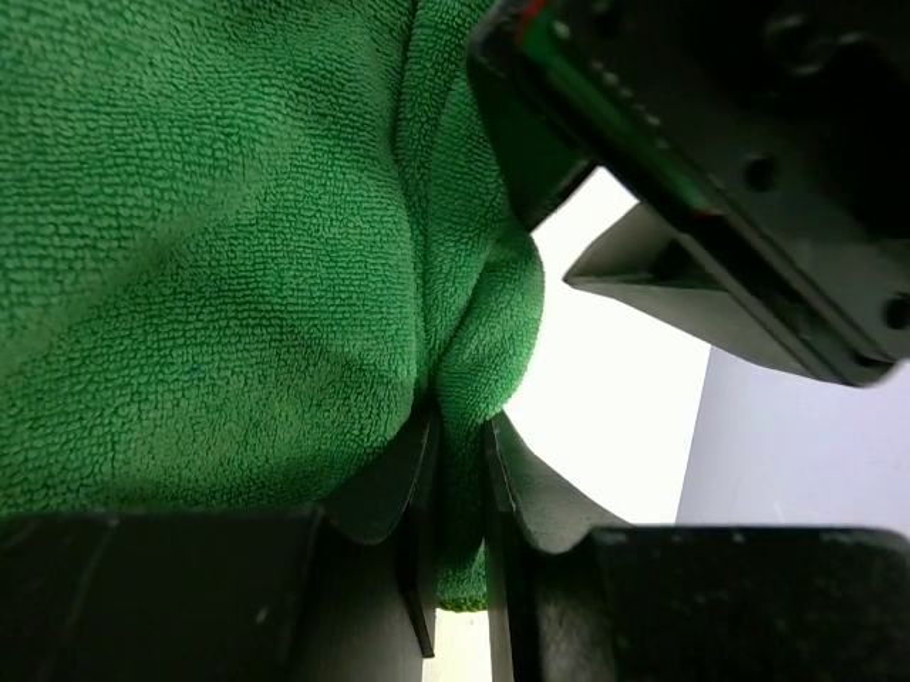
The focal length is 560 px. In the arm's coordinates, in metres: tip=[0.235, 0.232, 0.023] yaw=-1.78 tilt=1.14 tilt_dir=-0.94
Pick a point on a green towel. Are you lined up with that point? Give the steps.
Green towel: at (266, 249)
Spot straight below the gripper: (445, 414)
Error right in the image ≈ -0.054 m
Error up in the image ≈ 0.042 m
Image right, in the arm's axes = (cos(yaw), sin(yaw)) = (cos(-1.78), sin(-1.78)) = (-0.208, -0.978)
Image up, in the arm's axes = (-sin(yaw), cos(yaw)) = (0.978, -0.208)
Move = error right × image right + error up × image up = -0.054 × (-0.208, -0.978) + 0.042 × (0.978, -0.208) = (0.052, 0.044) m
Target = tip + move = (0.235, 0.232) + (0.052, 0.044) = (0.287, 0.276) m
Length of the move = √(0.052² + 0.044²) = 0.068 m
Lined up (within 0.02 m)? 0.068 ≥ 0.02, so no
